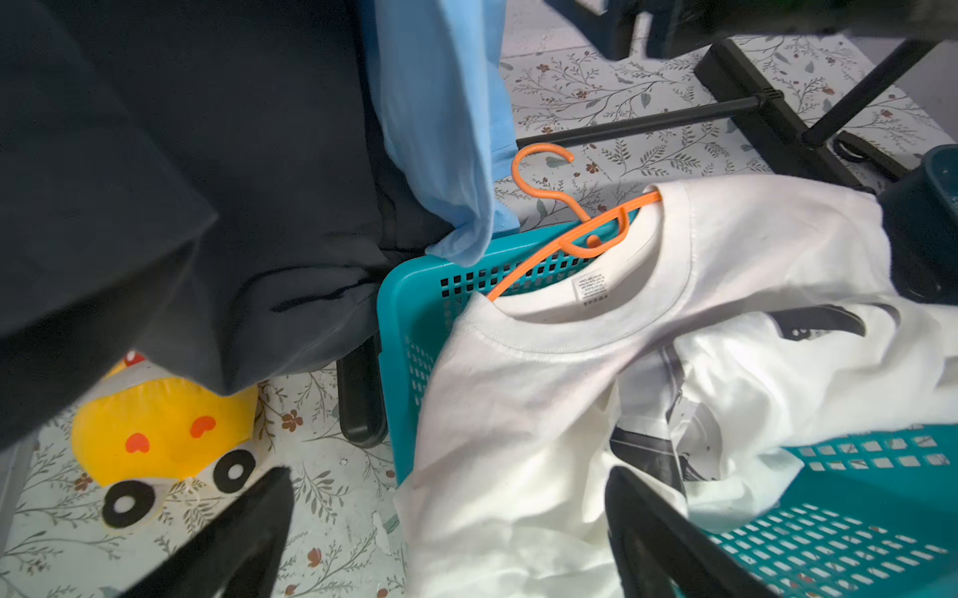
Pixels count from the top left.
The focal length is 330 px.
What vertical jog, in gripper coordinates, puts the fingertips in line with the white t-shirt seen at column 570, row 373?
4.3 cm down
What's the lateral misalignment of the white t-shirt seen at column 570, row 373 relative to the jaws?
7.0 cm right
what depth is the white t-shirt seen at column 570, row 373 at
About 20.4 cm
